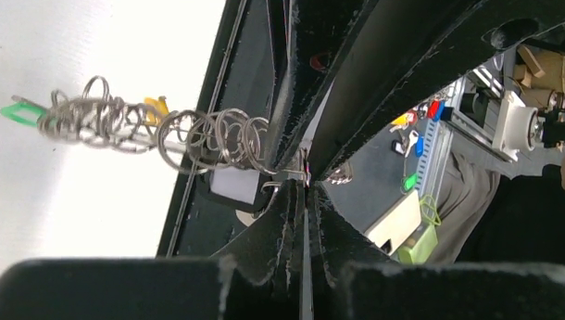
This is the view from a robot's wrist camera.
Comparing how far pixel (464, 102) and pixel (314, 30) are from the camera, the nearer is pixel (314, 30).
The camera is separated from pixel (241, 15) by 452 mm.
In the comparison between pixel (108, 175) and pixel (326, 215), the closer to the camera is pixel (326, 215).
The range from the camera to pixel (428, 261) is 880 mm.
